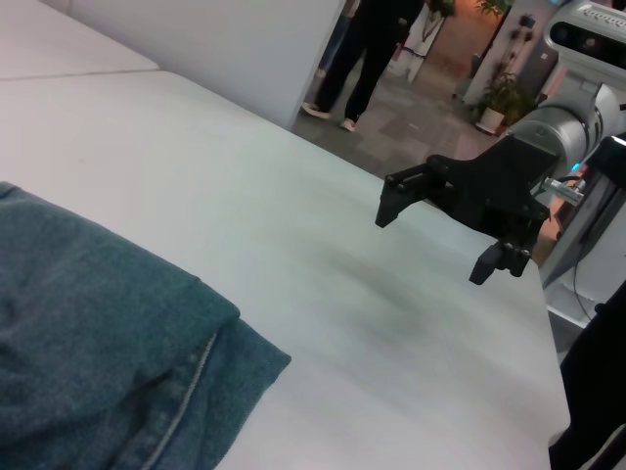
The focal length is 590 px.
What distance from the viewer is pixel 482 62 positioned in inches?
240.01

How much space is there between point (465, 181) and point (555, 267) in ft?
6.564

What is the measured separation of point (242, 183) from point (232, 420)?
339 mm

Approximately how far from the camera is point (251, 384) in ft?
1.093

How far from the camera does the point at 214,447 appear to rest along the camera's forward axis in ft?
0.942

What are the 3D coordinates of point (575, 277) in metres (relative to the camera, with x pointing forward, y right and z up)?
(2.145, 0.960, -0.141)

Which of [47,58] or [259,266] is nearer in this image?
[259,266]

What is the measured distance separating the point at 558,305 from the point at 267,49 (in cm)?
170.9

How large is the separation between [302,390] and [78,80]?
1.609ft

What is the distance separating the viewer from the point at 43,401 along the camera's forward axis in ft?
0.842

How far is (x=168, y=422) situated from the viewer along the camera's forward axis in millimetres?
287

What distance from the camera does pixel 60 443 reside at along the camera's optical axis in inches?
9.89

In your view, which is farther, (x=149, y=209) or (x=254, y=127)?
(x=254, y=127)

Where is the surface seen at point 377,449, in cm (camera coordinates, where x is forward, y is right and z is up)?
(33.8, 4.0, -11.9)

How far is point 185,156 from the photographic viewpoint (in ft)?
1.999

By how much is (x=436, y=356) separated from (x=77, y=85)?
48.3cm

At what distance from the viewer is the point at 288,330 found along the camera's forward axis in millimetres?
406

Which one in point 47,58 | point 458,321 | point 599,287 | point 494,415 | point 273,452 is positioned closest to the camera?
point 273,452

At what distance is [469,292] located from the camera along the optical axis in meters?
0.603

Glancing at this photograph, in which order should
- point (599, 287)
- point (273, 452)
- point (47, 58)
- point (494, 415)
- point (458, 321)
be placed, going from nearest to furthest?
point (273, 452), point (494, 415), point (458, 321), point (47, 58), point (599, 287)

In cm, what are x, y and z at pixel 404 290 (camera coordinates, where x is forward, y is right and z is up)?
(54.1, 8.9, -4.7)

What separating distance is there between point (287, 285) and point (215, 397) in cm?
15.7

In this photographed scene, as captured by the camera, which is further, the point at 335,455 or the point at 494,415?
the point at 494,415
